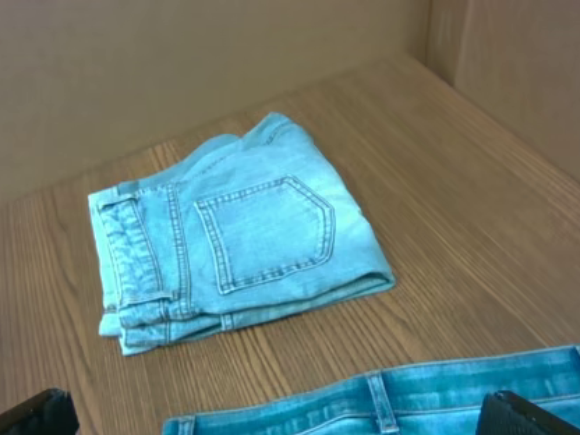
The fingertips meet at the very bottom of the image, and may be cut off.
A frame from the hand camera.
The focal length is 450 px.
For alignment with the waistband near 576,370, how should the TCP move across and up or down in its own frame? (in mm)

It's 227 mm to the right and 154 mm down.

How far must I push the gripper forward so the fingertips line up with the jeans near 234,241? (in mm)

Roughly 355 mm ahead of the tips.

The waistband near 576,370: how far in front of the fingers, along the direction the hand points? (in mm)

The waistband near 576,370: 202 mm.

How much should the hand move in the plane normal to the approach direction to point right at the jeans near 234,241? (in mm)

The sideways and vertical offset from the gripper's axis to the jeans near 234,241 is 45 mm to the left and 115 mm down.

